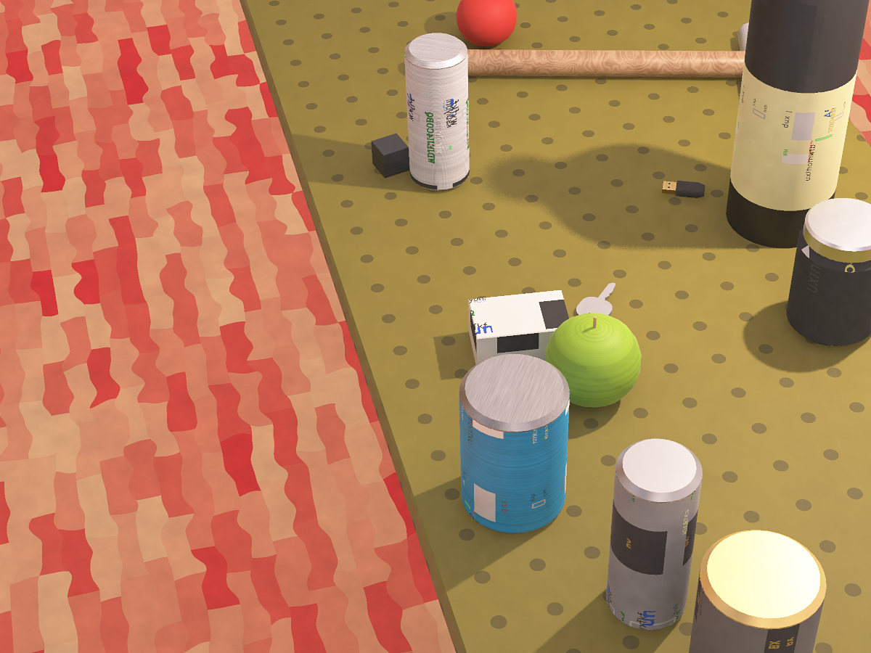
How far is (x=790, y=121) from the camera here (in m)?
1.253

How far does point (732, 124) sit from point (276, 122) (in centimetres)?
157.6

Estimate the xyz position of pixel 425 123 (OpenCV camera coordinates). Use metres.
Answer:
(-0.008, -0.173, 1.357)

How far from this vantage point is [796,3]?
1.185 m

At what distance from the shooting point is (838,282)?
47.10 inches

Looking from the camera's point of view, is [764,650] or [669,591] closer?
[764,650]

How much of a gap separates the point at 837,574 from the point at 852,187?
0.439 metres

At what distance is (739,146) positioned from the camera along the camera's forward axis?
130.6 centimetres

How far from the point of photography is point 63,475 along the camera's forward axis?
7.510 ft

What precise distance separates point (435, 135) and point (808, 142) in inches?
12.30

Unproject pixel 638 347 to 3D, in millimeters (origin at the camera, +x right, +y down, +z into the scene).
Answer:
(150, 16, 1183)

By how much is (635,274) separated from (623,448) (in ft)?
0.650

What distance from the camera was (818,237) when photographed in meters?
1.189

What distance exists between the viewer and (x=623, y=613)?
41.04 inches

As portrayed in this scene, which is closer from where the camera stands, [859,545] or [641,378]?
[859,545]

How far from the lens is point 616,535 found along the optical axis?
1.005 metres

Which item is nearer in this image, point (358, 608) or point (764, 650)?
point (764, 650)
